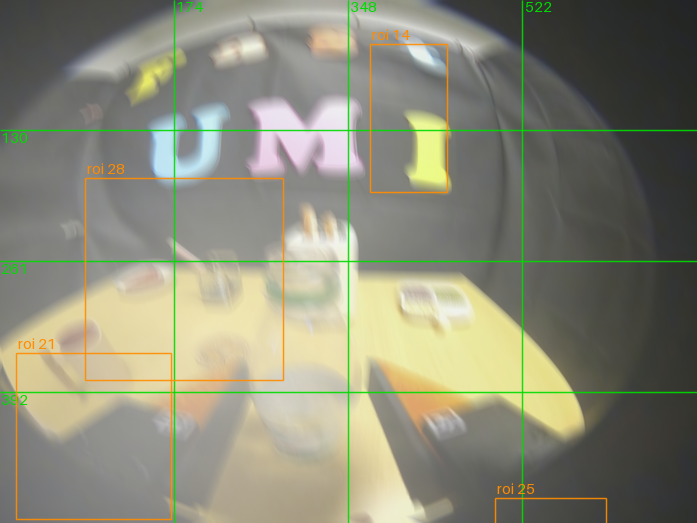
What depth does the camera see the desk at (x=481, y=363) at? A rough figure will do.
Approx. 29 cm
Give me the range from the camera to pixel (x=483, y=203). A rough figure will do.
Approx. 72 cm
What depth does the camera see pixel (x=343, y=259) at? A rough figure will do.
Approx. 37 cm
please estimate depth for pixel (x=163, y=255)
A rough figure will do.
Approx. 70 cm
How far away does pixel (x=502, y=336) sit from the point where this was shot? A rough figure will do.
Approx. 35 cm
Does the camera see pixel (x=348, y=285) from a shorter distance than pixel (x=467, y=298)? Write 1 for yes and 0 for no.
1
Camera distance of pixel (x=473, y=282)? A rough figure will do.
Approx. 80 cm
